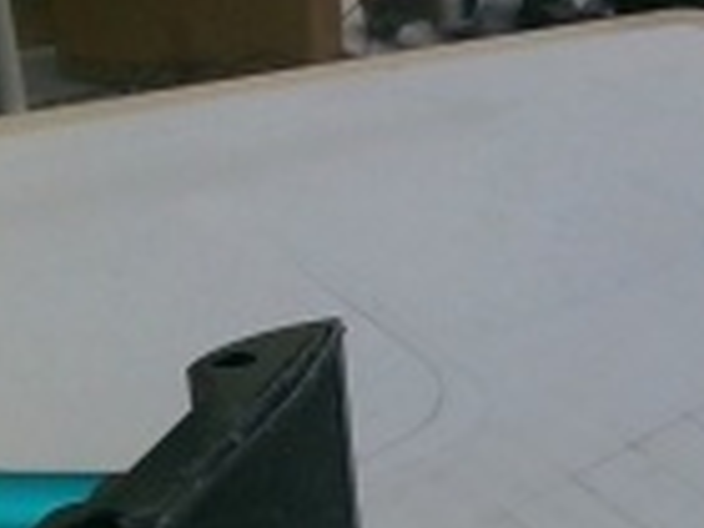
distance camera the spot at pixel (168, 279)
Report lengths in centimetres.
32.6 cm.
Out of the spot at pixel (440, 233) and the spot at pixel (495, 319), which one is the farther away?
The spot at pixel (440, 233).
How far back from the lens is the spot at pixel (671, 414) in centimetres?
25.7 cm.
